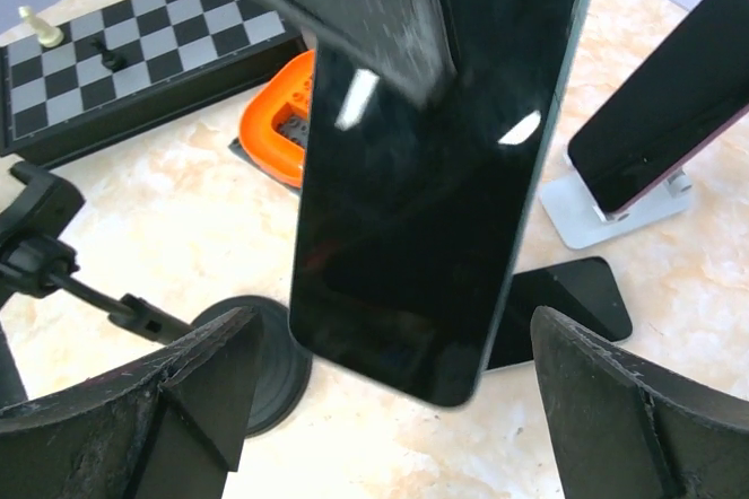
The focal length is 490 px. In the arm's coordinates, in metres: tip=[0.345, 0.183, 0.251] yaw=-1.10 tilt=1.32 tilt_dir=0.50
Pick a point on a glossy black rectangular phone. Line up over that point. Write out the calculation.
Glossy black rectangular phone: pixel (421, 175)
Going straight down, the gripper lands at: (396, 326)
Gap right in the picture ≈ 0.011 m
Gap up in the picture ≈ 0.035 m
Picture right, in the arm's axes = (cos(yaw), sin(yaw)) = (cos(-1.10), sin(-1.10)) = (0.454, -0.891)
Picture up, in the arm's axes = (-sin(yaw), cos(yaw)) = (0.891, 0.454)
Move = gap right * picture right + gap up * picture up = 0.011 * (0.454, -0.891) + 0.035 * (0.891, 0.454) = (0.036, 0.006) m
Target = tip + move = (0.345, 0.183) + (0.036, 0.006) = (0.381, 0.189) m
Length of the move = sqrt(0.036^2 + 0.006^2) = 0.036 m
Lined up before the move (within 0.02 m)? 0.036 >= 0.02, so no
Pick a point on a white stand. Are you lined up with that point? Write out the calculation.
White stand: pixel (584, 227)
Going straight down, the gripper lands at: (396, 326)
Gap right in the picture ≈ 0.130 m
Gap up in the picture ≈ 0.148 m
Picture right, in the arm's axes = (cos(yaw), sin(yaw)) = (cos(-1.10), sin(-1.10)) = (0.454, -0.891)
Picture up, in the arm's axes = (-sin(yaw), cos(yaw)) = (0.891, 0.454)
Move = gap right * picture right + gap up * picture up = 0.130 * (0.454, -0.891) + 0.148 * (0.891, 0.454) = (0.191, -0.049) m
Target = tip + move = (0.345, 0.183) + (0.191, -0.049) = (0.536, 0.134) m
Length of the move = sqrt(0.191^2 + (-0.049)^2) = 0.197 m
Lined up (within 0.02 m)? 0.197 >= 0.02, so no
